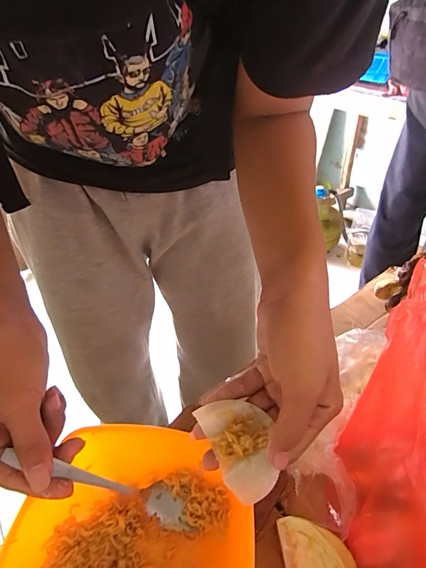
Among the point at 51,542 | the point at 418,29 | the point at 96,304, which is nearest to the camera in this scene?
the point at 51,542

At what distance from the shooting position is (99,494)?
0.317m

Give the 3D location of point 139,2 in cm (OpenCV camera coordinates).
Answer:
(-4.2, -15.9, 20.5)

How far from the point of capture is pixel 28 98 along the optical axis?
0.248 meters

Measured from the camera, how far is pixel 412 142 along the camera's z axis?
87.8 centimetres

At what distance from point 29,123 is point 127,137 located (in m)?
0.081

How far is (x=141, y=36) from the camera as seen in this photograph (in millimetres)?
225

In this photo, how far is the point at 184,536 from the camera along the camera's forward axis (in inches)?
11.70

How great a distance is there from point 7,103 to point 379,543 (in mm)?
443

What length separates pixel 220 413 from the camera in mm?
275

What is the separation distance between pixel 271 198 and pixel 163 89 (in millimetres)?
126

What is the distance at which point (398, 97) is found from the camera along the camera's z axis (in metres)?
1.118

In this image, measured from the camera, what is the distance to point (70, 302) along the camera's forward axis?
519 mm

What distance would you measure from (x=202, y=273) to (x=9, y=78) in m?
0.351

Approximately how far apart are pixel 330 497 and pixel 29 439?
0.264m

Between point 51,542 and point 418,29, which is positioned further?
point 418,29

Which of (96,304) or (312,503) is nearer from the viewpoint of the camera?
(312,503)

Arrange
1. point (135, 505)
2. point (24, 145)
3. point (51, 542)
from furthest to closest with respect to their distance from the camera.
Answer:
point (24, 145) > point (135, 505) > point (51, 542)

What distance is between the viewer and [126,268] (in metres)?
0.546

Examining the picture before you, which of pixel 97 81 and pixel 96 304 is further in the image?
pixel 96 304

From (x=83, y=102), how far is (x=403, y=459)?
0.343 meters

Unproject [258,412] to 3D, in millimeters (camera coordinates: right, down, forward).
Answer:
(37, 103, 278)

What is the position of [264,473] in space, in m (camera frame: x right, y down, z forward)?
(0.036, 0.133, 0.241)
